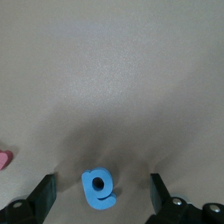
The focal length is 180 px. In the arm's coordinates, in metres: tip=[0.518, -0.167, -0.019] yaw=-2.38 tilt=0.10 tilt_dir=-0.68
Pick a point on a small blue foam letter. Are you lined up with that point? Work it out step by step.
Small blue foam letter: at (98, 188)
Going straight down, the gripper lands at: (103, 178)
Error right in the image ≈ -0.003 m
Error up in the image ≈ -0.004 m
Image right, in the arm's axes = (cos(yaw), sin(yaw)) = (cos(-2.38), sin(-2.38)) = (-0.724, -0.690)
Image up, in the arm's axes = (-sin(yaw), cos(yaw)) = (0.690, -0.724)
Move = error right × image right + error up × image up = -0.003 × (-0.724, -0.690) + (-0.004) × (0.690, -0.724) = (-0.001, 0.005) m
Goal = tip + move = (0.518, -0.167) + (-0.001, 0.005) = (0.517, -0.162) m
Distance to move = √((-0.001)² + 0.005²) = 0.005 m
Lined up (within 0.02 m)? 0.005 < 0.02, so yes
